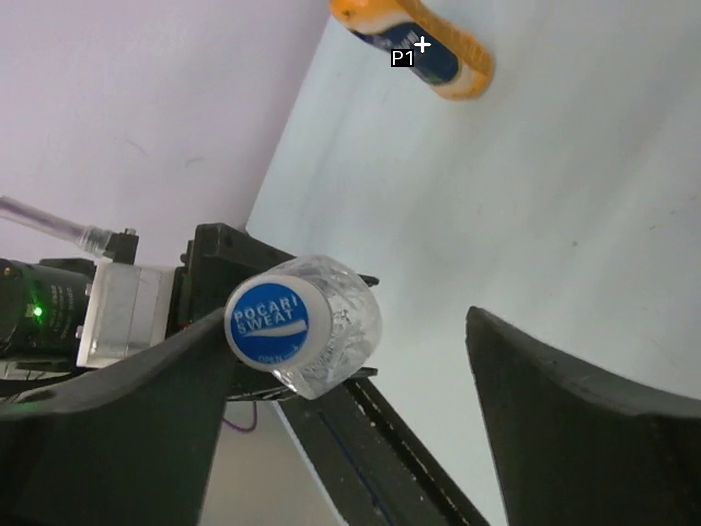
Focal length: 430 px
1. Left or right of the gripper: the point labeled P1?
Right.
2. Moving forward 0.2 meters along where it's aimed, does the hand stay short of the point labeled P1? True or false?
True.
